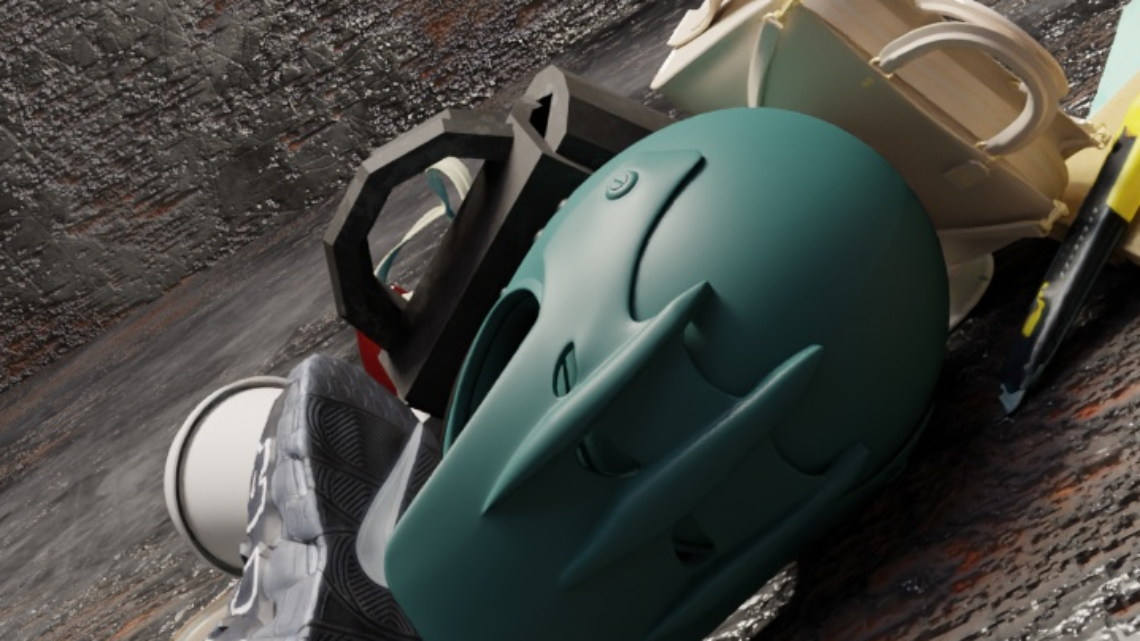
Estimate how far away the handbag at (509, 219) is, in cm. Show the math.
Edges: (616, 94), (391, 389)
Real size ≈ 19.4 cm
Size in the image = √((616 − 391)² + (389 − 94)²) = 371 px
Focal length ≈ 1460 px
Depth = focal length × real size / size in the image = 1460 × 19.4 / 371 = 76.3 cm
